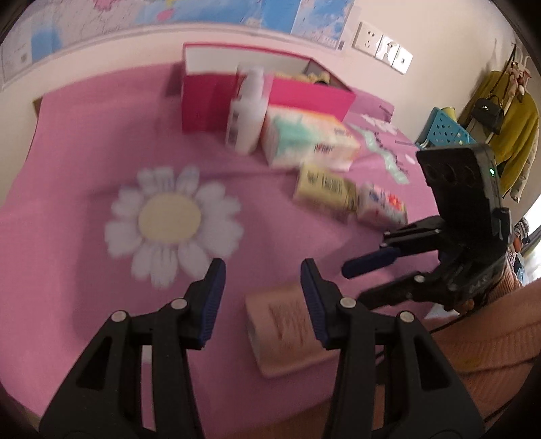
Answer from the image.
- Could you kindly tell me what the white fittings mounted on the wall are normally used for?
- They are normally used for plugging in or switching electrical devices.
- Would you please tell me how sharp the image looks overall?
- Somewhat soft and blurry
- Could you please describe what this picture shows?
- A black robotic hand reaches over a pink patterned tabletop holding an open box, a bottle and several small packs, with black gripper fingers in the foreground.
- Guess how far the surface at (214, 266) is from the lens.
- ~108 mm
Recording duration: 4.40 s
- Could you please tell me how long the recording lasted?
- 4.40 s
